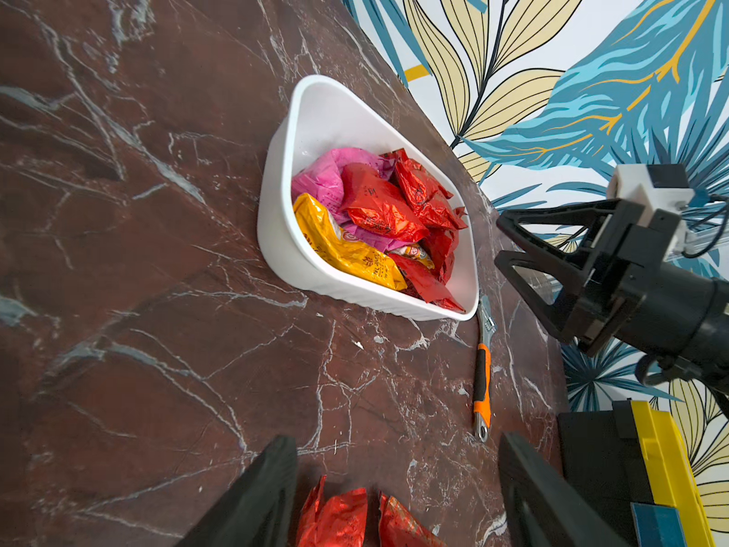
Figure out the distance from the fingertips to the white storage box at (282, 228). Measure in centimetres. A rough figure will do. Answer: The separation between the fingertips and the white storage box measures 14 cm.
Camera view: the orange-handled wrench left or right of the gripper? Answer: The side of the gripper that the orange-handled wrench is on is the right.
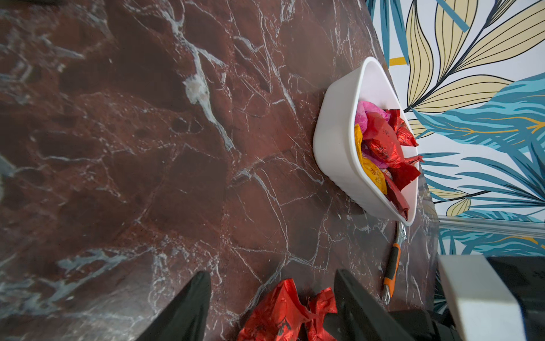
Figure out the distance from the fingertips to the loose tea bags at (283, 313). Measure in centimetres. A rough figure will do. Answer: The separation between the fingertips and the loose tea bags at (283, 313) measures 9 cm.
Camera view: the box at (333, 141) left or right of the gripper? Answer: The side of the gripper that the box at (333, 141) is on is the right.
